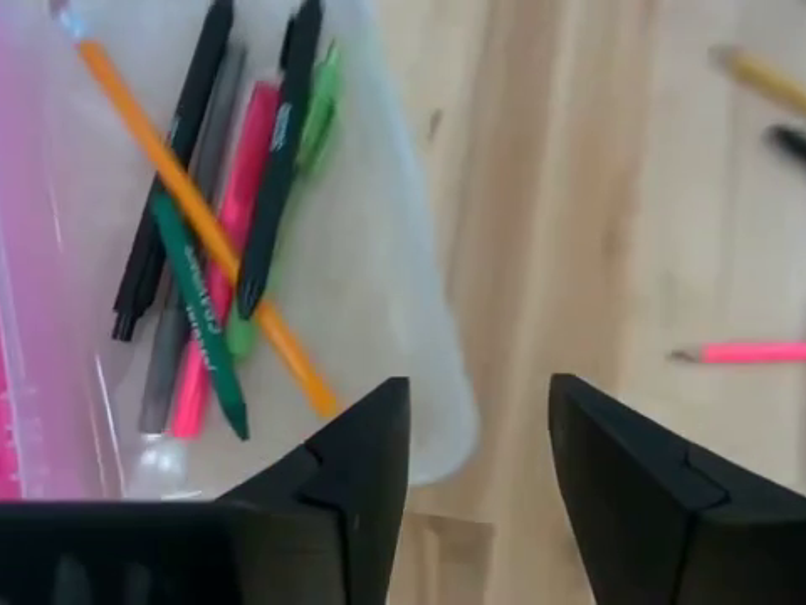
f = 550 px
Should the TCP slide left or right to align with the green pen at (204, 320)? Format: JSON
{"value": "left"}
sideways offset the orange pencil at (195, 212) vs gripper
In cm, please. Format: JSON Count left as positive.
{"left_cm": 9.3}
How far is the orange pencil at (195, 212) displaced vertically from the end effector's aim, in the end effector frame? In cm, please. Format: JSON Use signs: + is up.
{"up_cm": 2.2}
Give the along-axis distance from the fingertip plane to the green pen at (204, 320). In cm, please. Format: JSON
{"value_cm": 7.4}
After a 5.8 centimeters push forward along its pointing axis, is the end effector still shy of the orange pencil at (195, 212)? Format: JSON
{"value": true}
